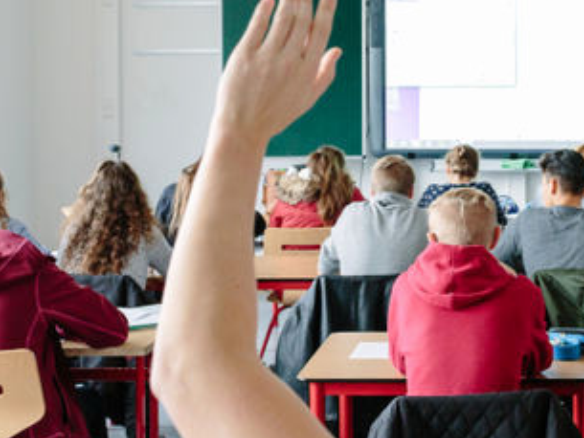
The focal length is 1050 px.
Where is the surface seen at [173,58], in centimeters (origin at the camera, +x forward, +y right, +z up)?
(754, -83, 114)

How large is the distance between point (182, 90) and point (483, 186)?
3277 millimetres

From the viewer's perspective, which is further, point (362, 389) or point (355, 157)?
point (355, 157)

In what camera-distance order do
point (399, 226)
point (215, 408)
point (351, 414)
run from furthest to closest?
point (399, 226), point (351, 414), point (215, 408)

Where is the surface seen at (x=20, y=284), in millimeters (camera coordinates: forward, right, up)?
(2811, -694, -166)

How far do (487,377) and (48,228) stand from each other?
574 centimetres

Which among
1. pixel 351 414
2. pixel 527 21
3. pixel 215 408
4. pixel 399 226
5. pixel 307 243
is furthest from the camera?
pixel 527 21

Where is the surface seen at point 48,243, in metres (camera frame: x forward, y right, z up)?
(7.82, -1.73, -0.17)

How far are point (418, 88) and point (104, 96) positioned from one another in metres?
2.26

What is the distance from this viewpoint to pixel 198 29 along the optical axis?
7.47 meters

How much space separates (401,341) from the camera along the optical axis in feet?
8.73

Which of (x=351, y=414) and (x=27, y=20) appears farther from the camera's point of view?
(x=27, y=20)

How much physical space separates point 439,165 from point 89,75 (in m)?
2.60

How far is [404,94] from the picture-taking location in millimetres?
7084

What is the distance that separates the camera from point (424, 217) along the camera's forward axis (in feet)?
13.4

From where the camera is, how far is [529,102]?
22.7 ft

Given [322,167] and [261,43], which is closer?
[261,43]

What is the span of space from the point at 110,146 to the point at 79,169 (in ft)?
1.01

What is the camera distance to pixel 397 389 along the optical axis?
276cm

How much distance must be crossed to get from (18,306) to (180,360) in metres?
2.17

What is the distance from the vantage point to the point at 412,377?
2.61 m

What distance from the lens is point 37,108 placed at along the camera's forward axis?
25.5ft

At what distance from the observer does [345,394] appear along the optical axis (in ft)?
9.32
